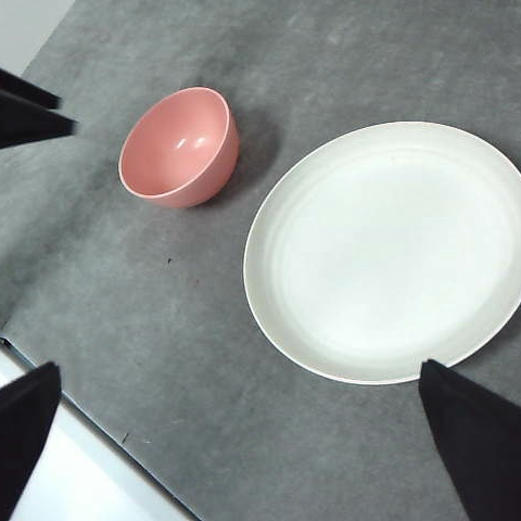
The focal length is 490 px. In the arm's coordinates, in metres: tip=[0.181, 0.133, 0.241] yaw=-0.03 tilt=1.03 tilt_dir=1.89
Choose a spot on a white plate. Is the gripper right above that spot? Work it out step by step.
White plate: pixel (394, 244)
Spot straight below the gripper: (427, 488)
Gap right in the image ≈ 0.011 m (as if seen from straight overhead; perspective puts the point's pixel left of the landing spot)
Gap up in the image ≈ 0.160 m
Image right, in the arm's axes = (cos(yaw), sin(yaw)) = (cos(-0.03), sin(-0.03)) = (1.000, -0.030)
Image up, in the arm's axes = (-sin(yaw), cos(yaw)) = (0.030, 1.000)
Move = gap right × image right + gap up × image up = 0.011 × (1.000, -0.030) + 0.160 × (0.030, 1.000) = (0.016, 0.160) m
Target = tip + move = (0.181, 0.133) + (0.016, 0.160) = (0.197, 0.293) m
Length of the move = √(0.016² + 0.160²) = 0.161 m
Lined up (within 0.02 m)? 0.161 ≥ 0.02, so no
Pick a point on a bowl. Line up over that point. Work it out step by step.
Bowl: pixel (179, 152)
Spot straight below the gripper: (427, 488)
Gap right in the image ≈ -0.176 m
Gap up in the image ≈ 0.320 m
Image right, in the arm's axes = (cos(yaw), sin(yaw)) = (cos(-0.03), sin(-0.03)) = (1.000, -0.030)
Image up, in the arm's axes = (-sin(yaw), cos(yaw)) = (0.030, 1.000)
Move = gap right × image right + gap up × image up = -0.176 × (1.000, -0.030) + 0.320 × (0.030, 1.000) = (-0.166, 0.325) m
Target = tip + move = (0.181, 0.133) + (-0.166, 0.325) = (0.015, 0.458) m
Length of the move = √((-0.166)² + 0.325²) = 0.365 m
Lined up before moving (within 0.02 m)? 0.365 ≥ 0.02, so no
